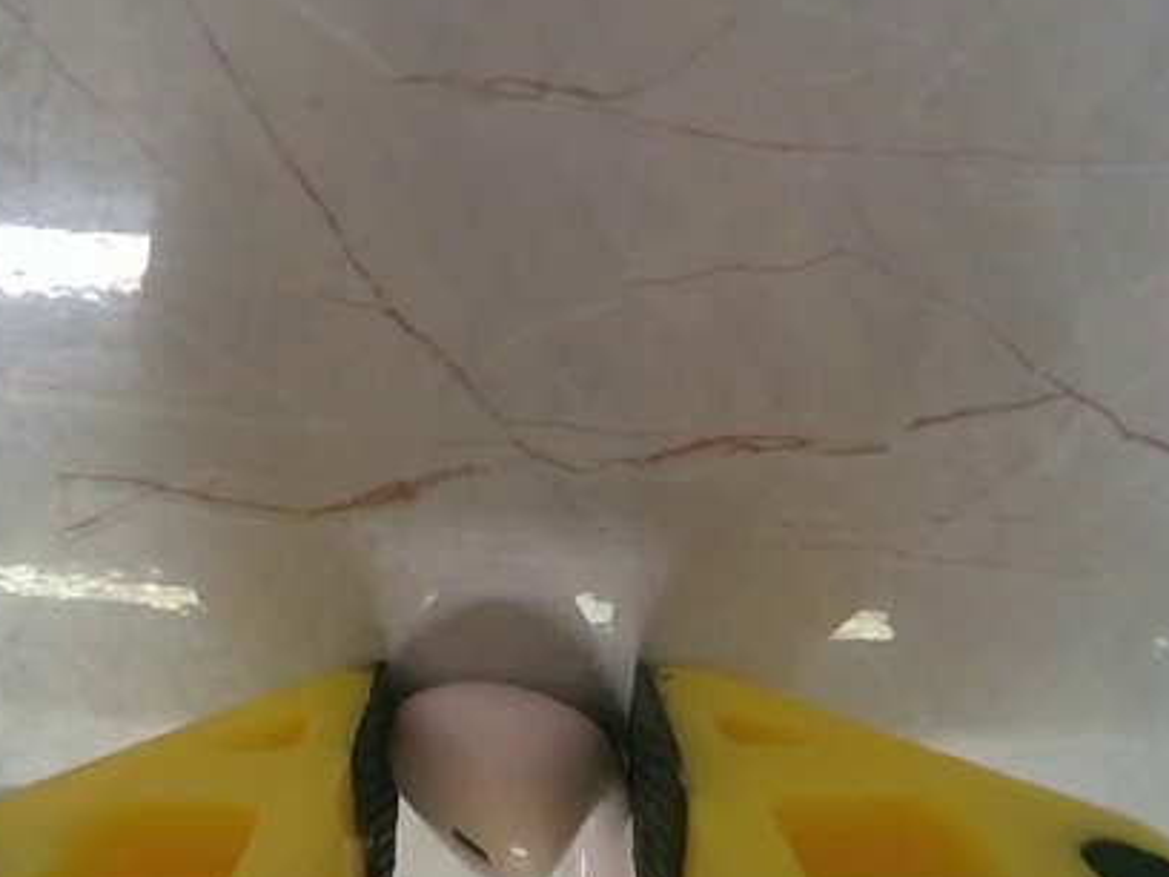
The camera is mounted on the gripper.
Ignore everything else; how wide is the rounded earbud?
1.7cm.

What's the range from the camera to the rounded earbud?
(1) 4.4cm
(2) 8.5cm
2

